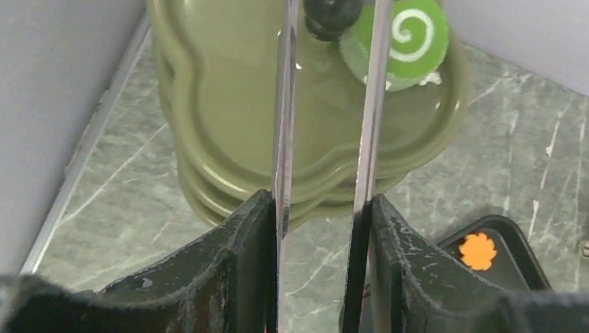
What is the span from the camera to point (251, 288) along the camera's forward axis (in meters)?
0.10

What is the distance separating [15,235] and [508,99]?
0.57 m

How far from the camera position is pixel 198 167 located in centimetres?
26.1

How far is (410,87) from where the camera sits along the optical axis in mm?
279

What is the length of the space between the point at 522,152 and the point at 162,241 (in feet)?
1.43

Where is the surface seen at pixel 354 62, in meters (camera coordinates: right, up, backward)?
(0.036, 0.061, -0.262)

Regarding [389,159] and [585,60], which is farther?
[585,60]

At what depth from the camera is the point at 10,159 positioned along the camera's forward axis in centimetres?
40.7

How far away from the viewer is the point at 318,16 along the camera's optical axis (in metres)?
0.21

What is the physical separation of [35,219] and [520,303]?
53.4cm

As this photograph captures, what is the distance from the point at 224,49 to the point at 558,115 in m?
0.48

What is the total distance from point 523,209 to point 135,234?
0.45m

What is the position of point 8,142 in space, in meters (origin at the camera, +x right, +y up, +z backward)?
(-0.232, 0.021, -0.397)

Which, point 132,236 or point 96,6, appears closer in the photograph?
point 96,6

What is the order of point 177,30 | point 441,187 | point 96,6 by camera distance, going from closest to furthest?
1. point 177,30
2. point 96,6
3. point 441,187

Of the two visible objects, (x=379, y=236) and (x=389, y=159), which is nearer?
(x=379, y=236)

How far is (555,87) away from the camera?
562mm

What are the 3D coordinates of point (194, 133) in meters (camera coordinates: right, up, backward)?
(-0.055, 0.019, -0.260)

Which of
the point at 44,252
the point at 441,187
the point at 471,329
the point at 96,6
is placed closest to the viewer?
the point at 471,329

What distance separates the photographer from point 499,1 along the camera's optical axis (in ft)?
1.53

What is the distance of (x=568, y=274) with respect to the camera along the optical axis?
53.5cm

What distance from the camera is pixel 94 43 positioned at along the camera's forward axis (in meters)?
0.47

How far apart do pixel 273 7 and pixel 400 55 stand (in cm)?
8.3
